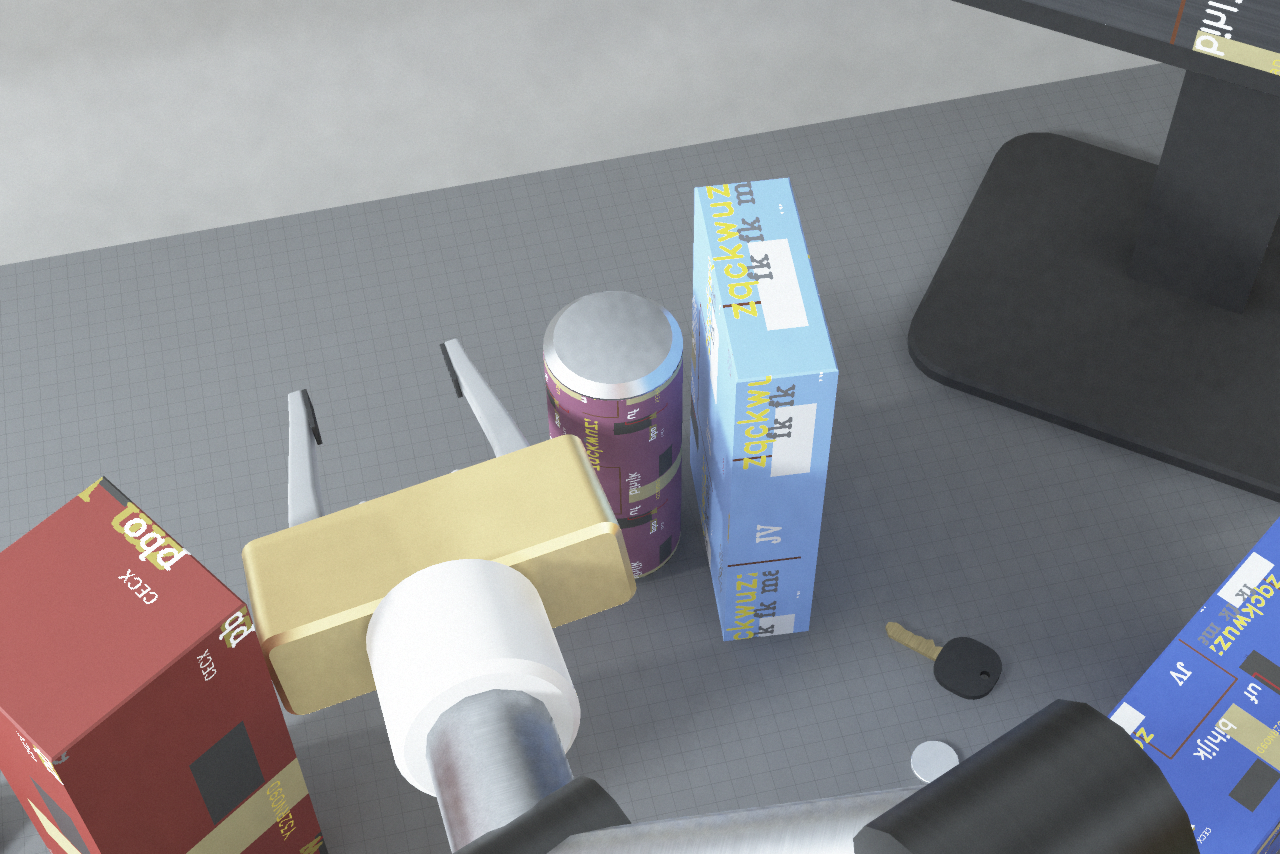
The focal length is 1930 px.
Which of the key seen at column 955, row 662 and the box seen at column 759, row 405 is the camera farther from? Tell me briefly.

The key sits farther back.

Kindly provide the distance between the can seen at column 623, row 411 and the coin seen at column 932, row 760. Round it. Tell me briefly.

approx 19 cm

need distance the spot at column 239, row 831 to the key seen at column 955, row 662
Round it. Tell me briefly.

That's roughly 30 cm.

Find the depth of the coin seen at column 932, row 760. Round it. Tell me briefly.

I'd say 76 cm.

From the camera's point of view, how much farther is the spot at column 121, row 85 than the spot at column 271, row 785? Round it. Tell me briefly.

Something like 31 cm.

